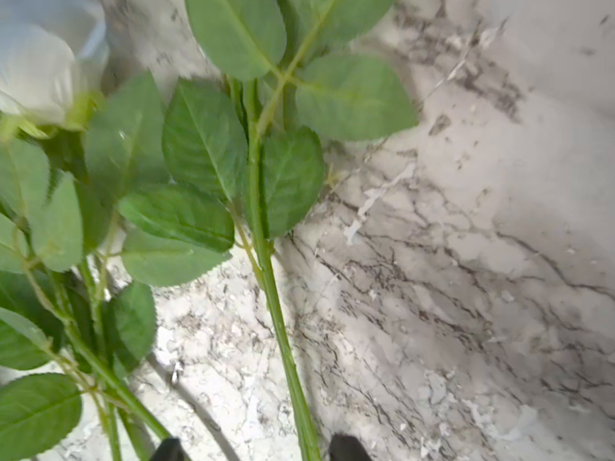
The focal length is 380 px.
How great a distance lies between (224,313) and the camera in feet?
0.60

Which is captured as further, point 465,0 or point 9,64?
point 465,0

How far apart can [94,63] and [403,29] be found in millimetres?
142

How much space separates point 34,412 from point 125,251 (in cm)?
8.0

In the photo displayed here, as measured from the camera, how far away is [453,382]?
0.582 ft

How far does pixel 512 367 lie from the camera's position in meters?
0.18

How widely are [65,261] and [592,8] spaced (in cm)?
25.6

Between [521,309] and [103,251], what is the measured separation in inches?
7.89

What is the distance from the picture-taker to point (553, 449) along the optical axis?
17.4cm

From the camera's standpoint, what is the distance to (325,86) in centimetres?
15.1

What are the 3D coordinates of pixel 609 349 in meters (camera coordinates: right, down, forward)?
(0.122, 0.046, 0.176)

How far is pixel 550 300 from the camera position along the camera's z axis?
178 millimetres

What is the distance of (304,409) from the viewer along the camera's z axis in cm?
15.9

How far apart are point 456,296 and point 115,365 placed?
0.541 ft

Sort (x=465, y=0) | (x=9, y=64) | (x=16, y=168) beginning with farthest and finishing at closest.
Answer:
(x=465, y=0) → (x=16, y=168) → (x=9, y=64)

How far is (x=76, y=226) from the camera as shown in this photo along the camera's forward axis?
0.535 ft

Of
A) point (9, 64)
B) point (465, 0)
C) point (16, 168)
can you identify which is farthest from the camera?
point (465, 0)

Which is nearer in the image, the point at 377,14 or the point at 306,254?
the point at 377,14

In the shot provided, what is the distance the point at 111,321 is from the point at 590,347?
0.22 meters

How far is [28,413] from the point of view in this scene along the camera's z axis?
0.15 m

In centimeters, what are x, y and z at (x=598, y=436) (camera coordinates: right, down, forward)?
(11.8, 8.0, 17.4)

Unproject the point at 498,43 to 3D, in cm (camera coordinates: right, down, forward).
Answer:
(8.2, -7.7, 18.8)
